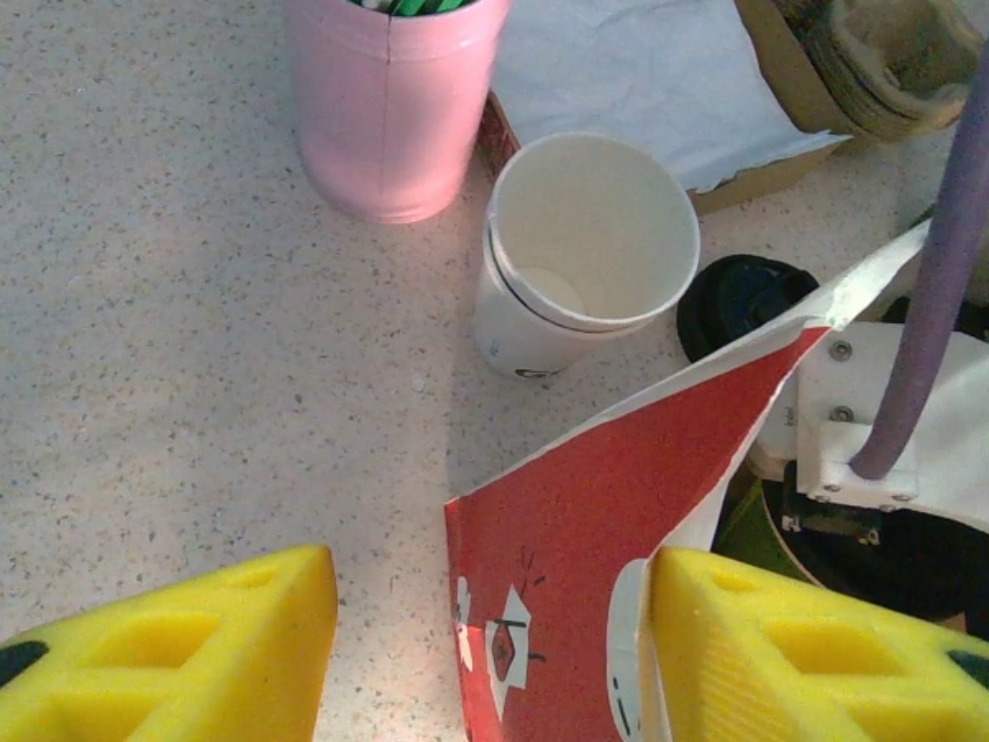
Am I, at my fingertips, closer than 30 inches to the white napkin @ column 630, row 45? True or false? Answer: true
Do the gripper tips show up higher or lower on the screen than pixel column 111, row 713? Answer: higher
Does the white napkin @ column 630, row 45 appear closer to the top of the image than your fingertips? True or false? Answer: true
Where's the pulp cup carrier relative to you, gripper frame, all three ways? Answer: 8.7 inches right; 2.6 inches up; 15.1 inches forward
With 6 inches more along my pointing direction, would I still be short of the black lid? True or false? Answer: true
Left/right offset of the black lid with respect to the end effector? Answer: 5.8 inches right
